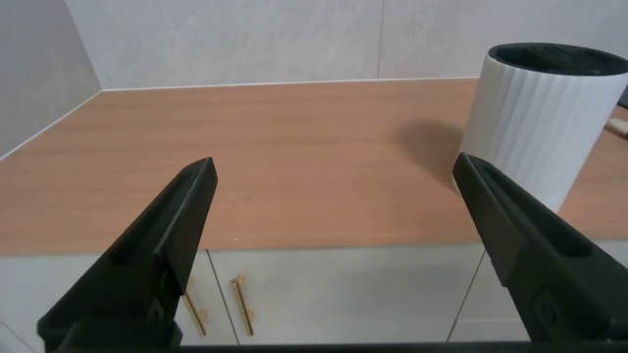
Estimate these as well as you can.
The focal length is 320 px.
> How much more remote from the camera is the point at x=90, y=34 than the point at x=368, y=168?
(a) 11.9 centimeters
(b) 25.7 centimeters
b
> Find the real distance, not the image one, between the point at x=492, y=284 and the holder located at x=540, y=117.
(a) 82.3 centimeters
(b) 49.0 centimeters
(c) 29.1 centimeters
c
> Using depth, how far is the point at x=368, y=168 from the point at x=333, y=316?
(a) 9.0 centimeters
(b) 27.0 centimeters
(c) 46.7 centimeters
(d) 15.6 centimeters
b
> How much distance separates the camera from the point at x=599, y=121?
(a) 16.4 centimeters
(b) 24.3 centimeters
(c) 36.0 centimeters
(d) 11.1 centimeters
c
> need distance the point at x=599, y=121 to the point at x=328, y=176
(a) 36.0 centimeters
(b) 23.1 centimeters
a
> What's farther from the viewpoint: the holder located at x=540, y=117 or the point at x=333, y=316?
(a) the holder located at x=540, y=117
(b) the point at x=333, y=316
b
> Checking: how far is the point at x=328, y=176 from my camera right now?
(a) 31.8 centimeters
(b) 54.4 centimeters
b
